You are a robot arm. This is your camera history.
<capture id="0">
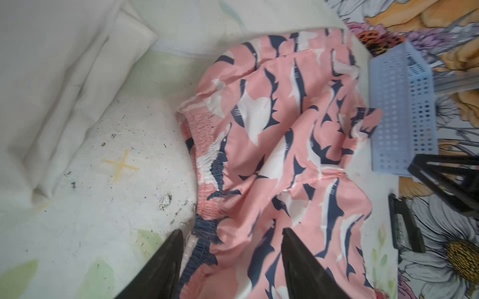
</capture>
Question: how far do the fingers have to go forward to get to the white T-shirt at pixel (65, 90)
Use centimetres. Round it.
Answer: Roughly 8 centimetres ahead of the tips.

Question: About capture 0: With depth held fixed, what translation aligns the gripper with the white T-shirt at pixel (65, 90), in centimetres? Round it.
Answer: 14 centimetres left and 6 centimetres up, roughly.

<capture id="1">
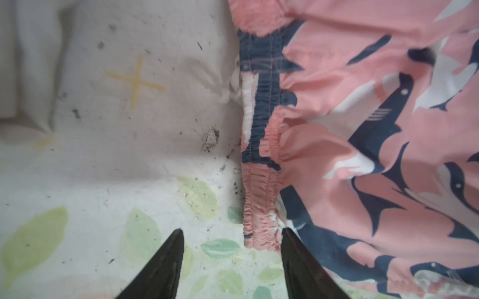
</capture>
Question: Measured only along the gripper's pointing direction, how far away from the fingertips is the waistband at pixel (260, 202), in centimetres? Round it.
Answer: Approx. 3 centimetres.

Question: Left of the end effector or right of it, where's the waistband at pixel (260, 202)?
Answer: From what I can see, right.

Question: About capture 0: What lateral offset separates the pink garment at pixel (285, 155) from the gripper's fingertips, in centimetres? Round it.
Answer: It comes to 8 centimetres right.

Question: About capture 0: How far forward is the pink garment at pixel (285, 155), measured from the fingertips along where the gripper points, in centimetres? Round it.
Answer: About 14 centimetres, forward only.

